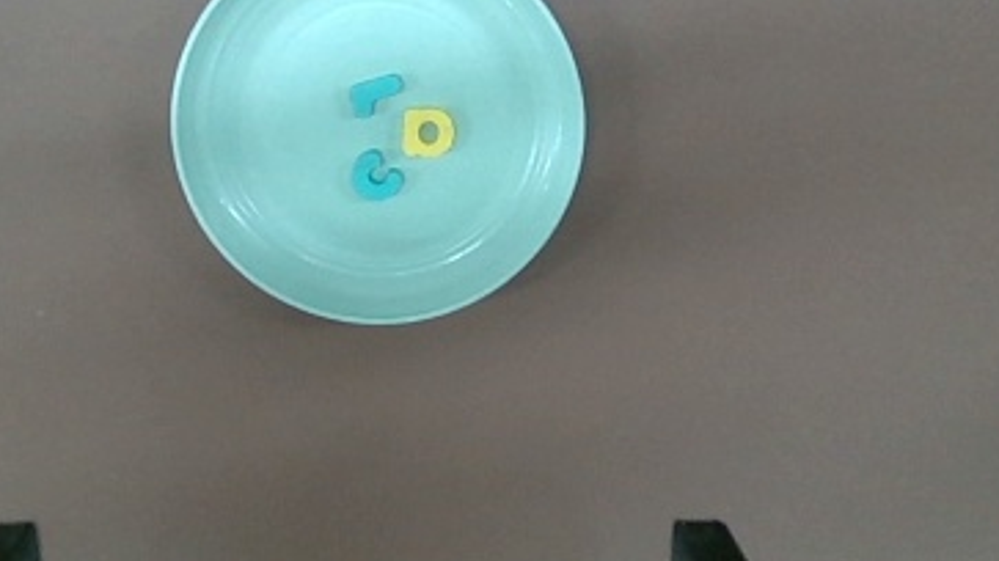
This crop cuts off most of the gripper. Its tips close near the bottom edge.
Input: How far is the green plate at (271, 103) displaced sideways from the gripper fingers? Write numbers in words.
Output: sixty-seven millimetres left
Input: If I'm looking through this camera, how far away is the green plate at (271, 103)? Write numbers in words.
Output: five hundred twenty-three millimetres
